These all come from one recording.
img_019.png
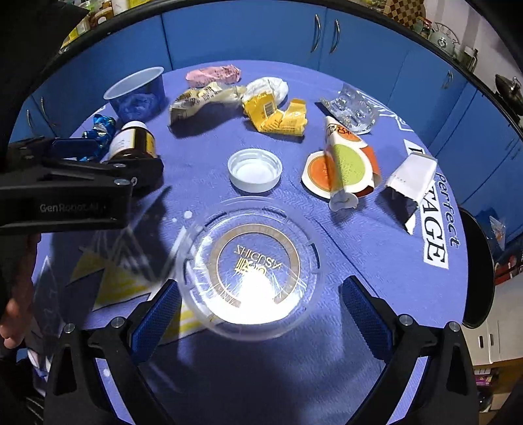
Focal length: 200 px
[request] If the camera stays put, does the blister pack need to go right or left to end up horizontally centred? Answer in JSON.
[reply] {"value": "left"}
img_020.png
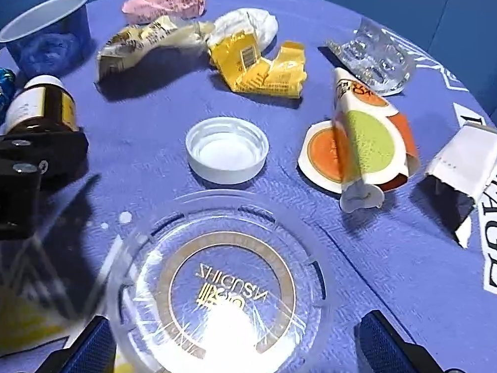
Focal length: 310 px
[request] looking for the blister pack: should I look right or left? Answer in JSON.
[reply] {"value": "right"}
